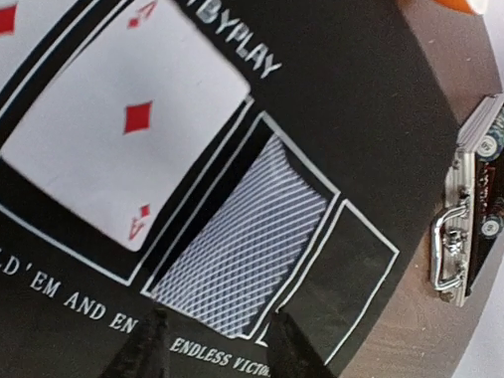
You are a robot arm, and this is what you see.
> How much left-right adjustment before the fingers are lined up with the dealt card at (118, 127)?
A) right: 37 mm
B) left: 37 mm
B
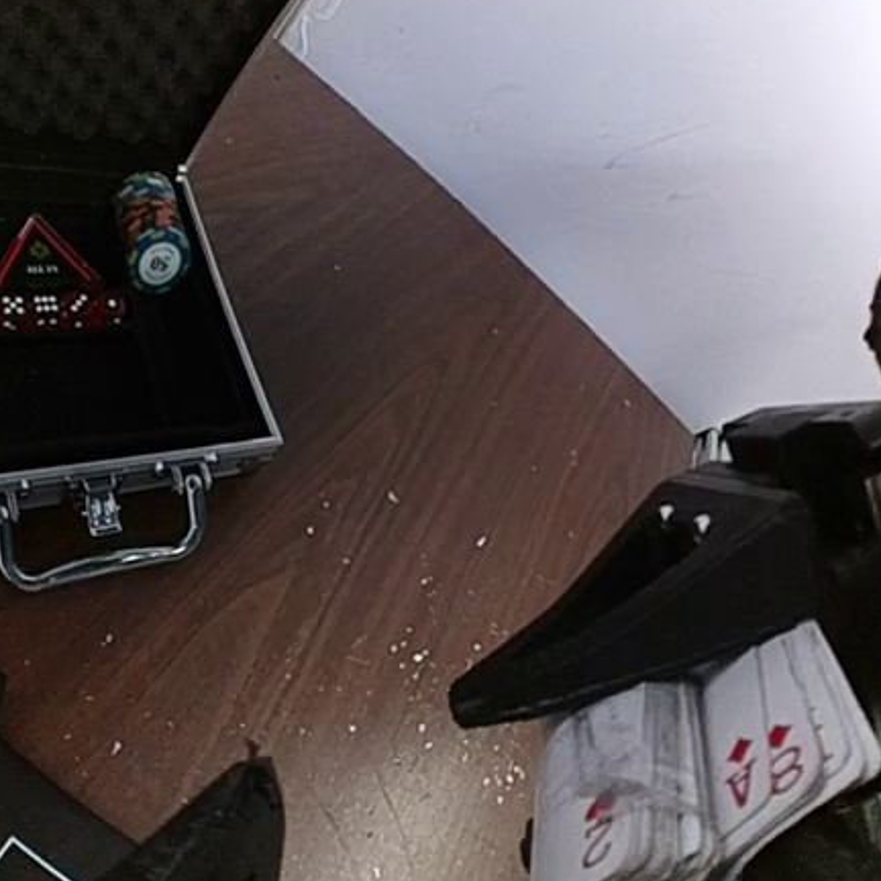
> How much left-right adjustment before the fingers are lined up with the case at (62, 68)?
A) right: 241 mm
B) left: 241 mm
B
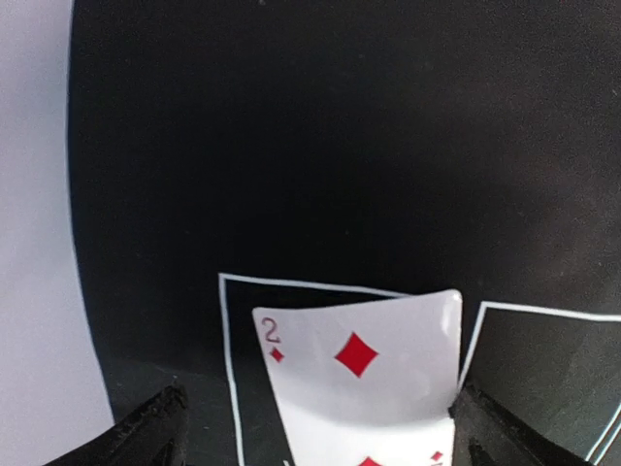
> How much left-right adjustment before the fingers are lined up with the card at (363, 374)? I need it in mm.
Right: 12 mm.
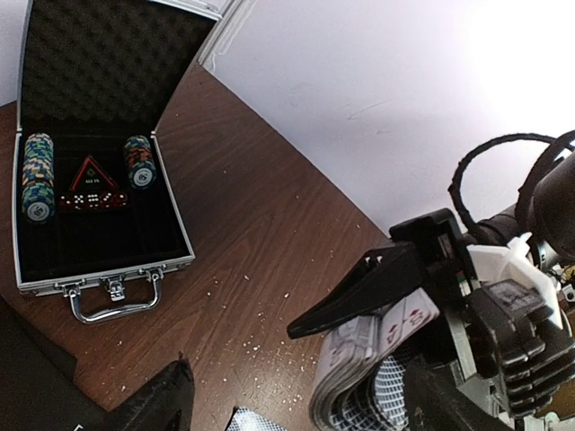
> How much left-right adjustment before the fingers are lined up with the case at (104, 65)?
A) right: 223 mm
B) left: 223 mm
B
